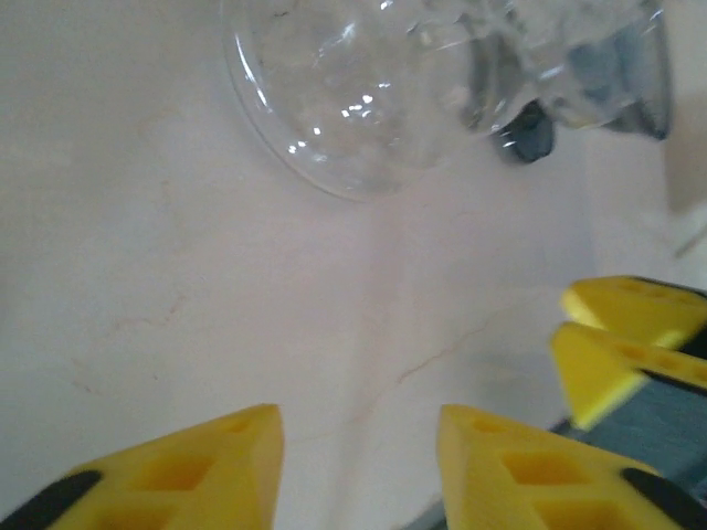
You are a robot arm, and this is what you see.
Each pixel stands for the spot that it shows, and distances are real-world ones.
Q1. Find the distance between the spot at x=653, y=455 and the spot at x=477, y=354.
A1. approx 0.097 m

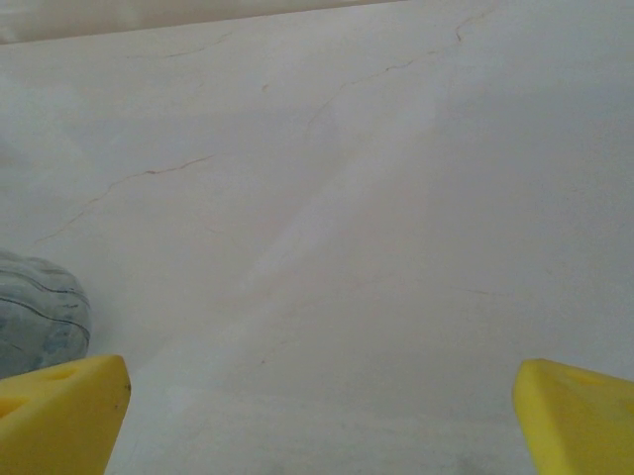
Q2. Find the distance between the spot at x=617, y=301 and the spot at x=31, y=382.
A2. approx 0.197 m

